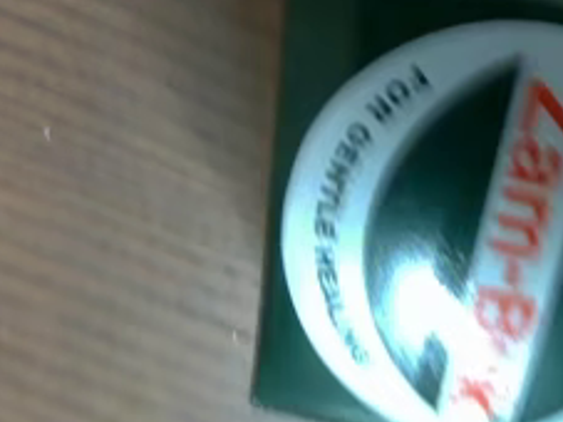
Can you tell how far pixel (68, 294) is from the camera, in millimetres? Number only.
147

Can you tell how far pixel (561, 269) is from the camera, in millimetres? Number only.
89

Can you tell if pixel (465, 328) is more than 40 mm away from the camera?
Yes

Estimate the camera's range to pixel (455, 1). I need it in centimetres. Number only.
8.4

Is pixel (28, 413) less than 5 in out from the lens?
No

